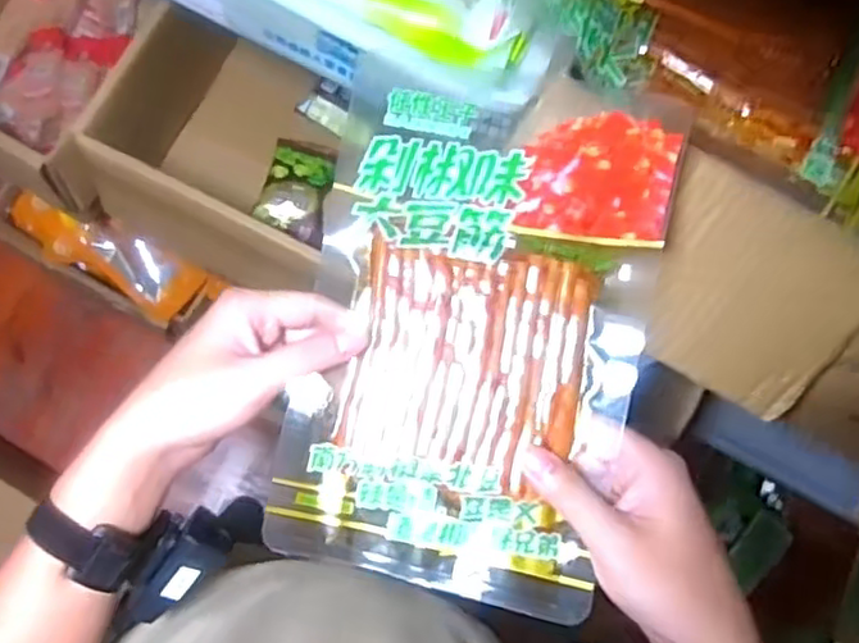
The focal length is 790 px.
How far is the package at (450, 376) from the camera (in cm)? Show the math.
Endpoints: (564, 76), (460, 598)
Real span ~ 28.2 cm
Span in the image = sqrt((564 - 460)**2 + (598 - 76)**2) = 532 px
Distance from the camera = focal length * real span / span in the image = 790 * 28.2 / 532 = 41.9 cm
